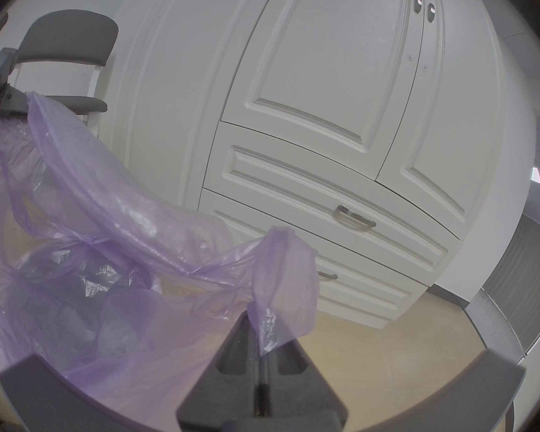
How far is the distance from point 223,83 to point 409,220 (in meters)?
0.578

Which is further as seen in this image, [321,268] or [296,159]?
[321,268]

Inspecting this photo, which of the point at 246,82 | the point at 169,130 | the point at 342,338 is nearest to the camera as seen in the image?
the point at 246,82

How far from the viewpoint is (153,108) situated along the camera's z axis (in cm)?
37.5

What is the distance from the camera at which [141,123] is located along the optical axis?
39.7 cm

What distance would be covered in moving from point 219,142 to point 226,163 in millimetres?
58

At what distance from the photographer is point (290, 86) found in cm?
31.7

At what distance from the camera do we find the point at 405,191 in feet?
1.128

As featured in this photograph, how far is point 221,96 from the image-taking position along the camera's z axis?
344 mm

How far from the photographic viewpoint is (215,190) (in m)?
0.430

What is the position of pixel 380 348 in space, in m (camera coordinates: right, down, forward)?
(0.416, 0.473, 0.433)

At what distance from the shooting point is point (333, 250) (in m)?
0.427

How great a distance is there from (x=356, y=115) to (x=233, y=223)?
16.09 inches

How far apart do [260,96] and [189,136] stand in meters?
0.213

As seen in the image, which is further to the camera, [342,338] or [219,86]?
[342,338]

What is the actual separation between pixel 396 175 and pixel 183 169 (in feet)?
1.820

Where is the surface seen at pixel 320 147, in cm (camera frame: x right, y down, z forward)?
(11.5, -15.4, 35.3)

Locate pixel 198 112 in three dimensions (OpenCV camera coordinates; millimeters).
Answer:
(-180, -270, 365)

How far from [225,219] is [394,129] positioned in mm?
487

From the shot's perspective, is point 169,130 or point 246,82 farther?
point 169,130

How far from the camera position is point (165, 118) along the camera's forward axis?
1.251ft

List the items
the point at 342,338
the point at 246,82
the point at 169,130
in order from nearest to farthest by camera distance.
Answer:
the point at 246,82 → the point at 169,130 → the point at 342,338

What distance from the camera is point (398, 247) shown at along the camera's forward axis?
0.388m
